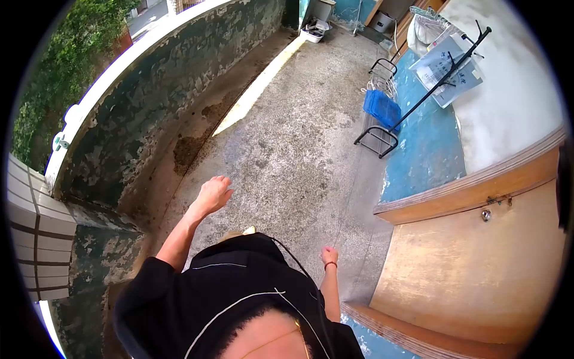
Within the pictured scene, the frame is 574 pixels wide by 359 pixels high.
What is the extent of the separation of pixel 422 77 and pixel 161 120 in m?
1.97

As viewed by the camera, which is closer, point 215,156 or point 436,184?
point 436,184

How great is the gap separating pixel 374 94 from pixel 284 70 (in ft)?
3.56

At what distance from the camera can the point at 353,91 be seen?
2.04 metres

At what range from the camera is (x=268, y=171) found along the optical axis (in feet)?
4.82

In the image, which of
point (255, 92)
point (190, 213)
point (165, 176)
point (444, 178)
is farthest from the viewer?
point (255, 92)

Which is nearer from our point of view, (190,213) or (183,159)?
(190,213)

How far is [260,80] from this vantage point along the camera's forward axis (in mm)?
1725

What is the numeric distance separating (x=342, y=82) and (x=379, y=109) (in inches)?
29.65

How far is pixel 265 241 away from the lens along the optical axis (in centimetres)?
54.0

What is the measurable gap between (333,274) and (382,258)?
1.21 m

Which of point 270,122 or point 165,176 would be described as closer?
point 165,176

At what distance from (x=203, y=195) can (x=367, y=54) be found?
3.65m

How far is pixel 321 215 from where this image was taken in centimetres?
148.1

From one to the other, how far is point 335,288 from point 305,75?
7.131 ft

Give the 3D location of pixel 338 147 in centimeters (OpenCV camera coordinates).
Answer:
(46.1, -37.7, 170.7)

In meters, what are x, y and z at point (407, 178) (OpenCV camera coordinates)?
(0.985, -0.069, 1.331)

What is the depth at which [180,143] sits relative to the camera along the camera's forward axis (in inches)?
54.35

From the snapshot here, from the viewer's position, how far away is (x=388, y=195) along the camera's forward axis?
1.52m

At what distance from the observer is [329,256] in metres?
0.61

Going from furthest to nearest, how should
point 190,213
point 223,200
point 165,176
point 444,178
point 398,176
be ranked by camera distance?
point 398,176
point 165,176
point 444,178
point 223,200
point 190,213

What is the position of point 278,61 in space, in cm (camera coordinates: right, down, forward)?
(-14.2, -153.7, 189.1)

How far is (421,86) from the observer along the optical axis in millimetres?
1500
